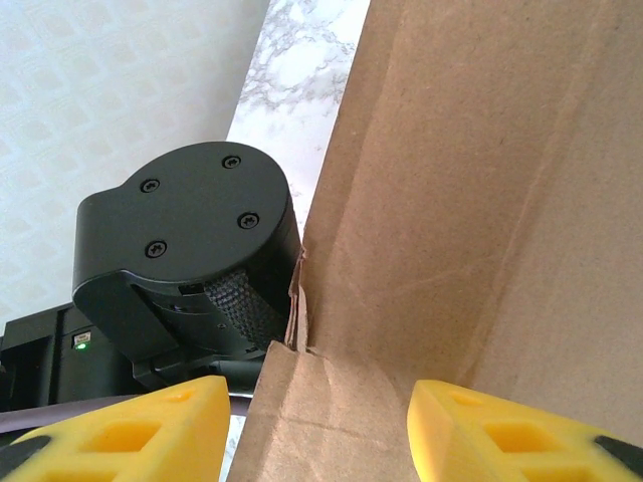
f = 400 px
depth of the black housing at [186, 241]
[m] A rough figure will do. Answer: 0.11 m.
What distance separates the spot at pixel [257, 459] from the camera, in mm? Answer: 110 mm.
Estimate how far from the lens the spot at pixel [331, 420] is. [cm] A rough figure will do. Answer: 12 cm.
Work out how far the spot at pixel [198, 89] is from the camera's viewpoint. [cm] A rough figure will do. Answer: 60 cm.
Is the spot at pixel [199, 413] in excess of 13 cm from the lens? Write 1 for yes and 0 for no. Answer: 0
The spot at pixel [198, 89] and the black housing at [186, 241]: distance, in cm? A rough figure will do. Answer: 56 cm.
